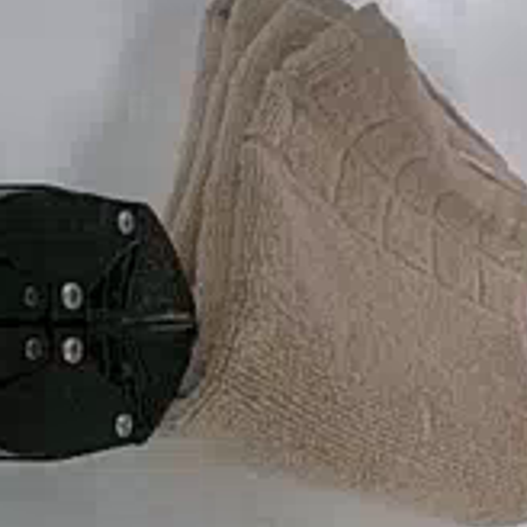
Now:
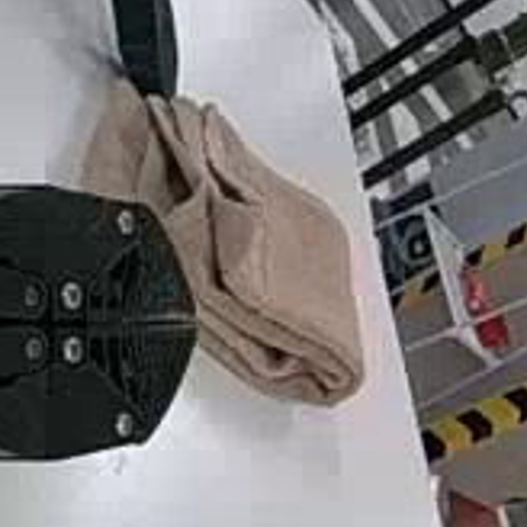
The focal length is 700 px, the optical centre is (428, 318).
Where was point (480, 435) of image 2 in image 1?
out of view
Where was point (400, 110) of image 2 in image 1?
out of view
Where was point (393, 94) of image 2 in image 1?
out of view
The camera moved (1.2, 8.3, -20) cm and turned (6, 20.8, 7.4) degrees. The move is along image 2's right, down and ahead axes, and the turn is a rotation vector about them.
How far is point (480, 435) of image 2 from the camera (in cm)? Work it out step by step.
Same point in image 1: out of view, so can't triangulate
Depth by eye ≈ 242.2 cm
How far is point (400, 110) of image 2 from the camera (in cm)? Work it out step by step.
Same point in image 1: out of view, so can't triangulate
Depth by eye ≈ 508.8 cm
